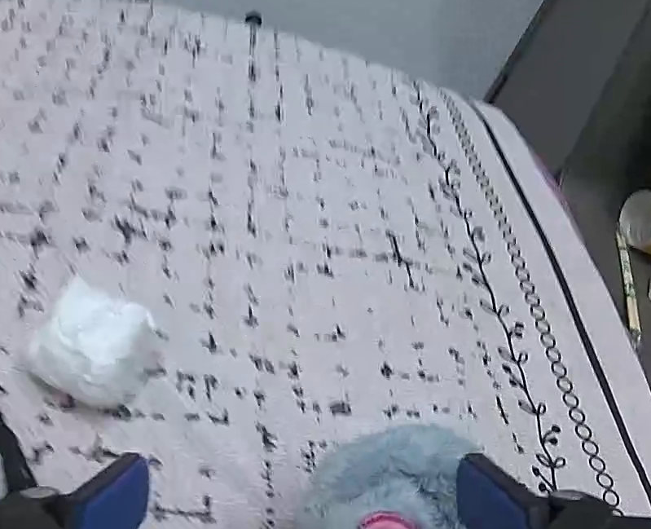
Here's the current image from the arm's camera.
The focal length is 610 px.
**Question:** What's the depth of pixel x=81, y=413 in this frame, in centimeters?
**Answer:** approx. 21.1 centimeters

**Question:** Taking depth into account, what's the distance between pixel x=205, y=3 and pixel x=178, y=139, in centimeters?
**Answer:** approx. 117.8 centimeters

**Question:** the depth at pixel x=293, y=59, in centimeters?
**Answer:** approx. 47.5 centimeters

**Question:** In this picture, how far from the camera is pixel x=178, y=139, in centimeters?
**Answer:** approx. 34.9 centimeters

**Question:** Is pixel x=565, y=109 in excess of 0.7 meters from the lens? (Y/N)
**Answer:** Y

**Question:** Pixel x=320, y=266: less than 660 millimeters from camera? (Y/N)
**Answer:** Y

